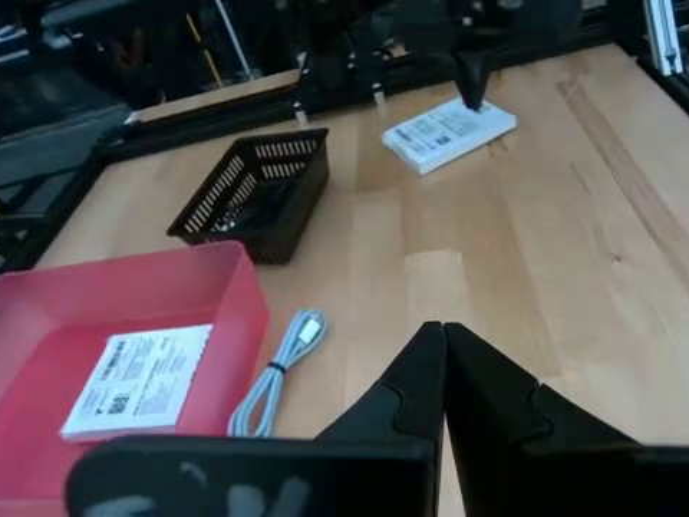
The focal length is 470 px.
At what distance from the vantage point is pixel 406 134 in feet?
1.649

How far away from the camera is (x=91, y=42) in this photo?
0.980 m

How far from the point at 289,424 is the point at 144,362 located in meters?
0.133

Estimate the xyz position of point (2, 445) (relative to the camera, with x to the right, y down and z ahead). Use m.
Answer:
(-0.260, 0.143, 0.374)

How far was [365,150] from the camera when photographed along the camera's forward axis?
53.5cm

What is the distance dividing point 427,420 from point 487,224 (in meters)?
0.349

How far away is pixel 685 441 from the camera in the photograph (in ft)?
0.747

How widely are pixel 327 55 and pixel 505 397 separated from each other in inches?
23.25

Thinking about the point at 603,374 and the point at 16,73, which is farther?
the point at 16,73

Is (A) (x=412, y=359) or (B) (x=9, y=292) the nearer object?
(A) (x=412, y=359)

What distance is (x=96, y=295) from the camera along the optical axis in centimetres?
42.0

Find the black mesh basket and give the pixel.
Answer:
[256,193]

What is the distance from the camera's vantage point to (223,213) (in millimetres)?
481

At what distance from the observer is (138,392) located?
34.8 cm

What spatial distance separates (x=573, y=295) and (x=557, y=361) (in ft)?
0.185

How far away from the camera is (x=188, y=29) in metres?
2.076

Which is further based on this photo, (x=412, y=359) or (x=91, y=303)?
(x=91, y=303)

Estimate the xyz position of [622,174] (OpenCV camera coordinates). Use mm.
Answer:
(241, -73, 382)
